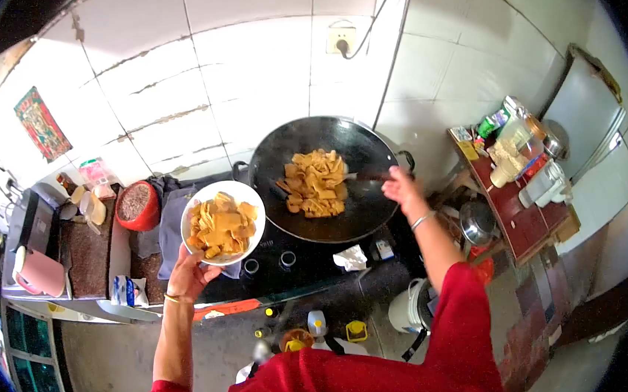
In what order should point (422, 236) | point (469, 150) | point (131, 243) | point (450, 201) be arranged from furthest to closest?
point (450, 201)
point (469, 150)
point (131, 243)
point (422, 236)

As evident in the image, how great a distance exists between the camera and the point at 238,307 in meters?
1.088

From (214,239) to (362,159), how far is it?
50.6 centimetres

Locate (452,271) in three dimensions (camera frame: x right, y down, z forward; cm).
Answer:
(23.3, 12.6, 32.0)

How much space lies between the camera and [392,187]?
0.545 meters

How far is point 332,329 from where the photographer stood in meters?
1.142

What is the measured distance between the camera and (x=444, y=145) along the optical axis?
1114 millimetres

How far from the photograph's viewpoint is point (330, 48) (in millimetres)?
590

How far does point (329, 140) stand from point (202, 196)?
0.441 meters

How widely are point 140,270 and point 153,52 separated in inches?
30.70

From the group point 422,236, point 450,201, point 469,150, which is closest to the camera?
point 422,236

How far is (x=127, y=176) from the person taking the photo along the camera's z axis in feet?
2.451

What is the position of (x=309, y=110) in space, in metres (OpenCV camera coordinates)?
(-0.015, -0.308, 0.797)

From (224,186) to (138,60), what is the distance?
0.440m

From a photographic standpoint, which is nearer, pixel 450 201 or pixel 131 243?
pixel 131 243

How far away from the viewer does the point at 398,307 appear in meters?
1.151

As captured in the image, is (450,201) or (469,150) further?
(450,201)

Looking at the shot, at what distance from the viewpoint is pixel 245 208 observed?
0.470 m

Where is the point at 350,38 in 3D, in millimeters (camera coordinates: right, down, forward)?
(116, -473, 573)

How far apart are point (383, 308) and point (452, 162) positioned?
93.9 cm

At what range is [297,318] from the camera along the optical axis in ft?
3.724

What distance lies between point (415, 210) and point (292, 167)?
41.5cm
